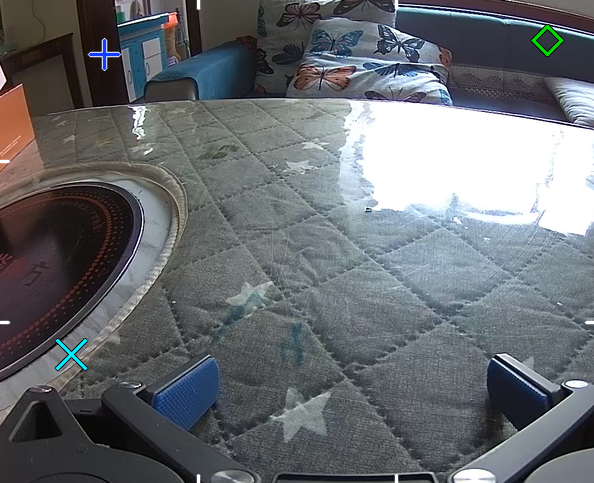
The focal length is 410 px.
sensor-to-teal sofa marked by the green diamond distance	5 ft
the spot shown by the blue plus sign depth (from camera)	8 ft
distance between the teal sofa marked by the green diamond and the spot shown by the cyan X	7 ft
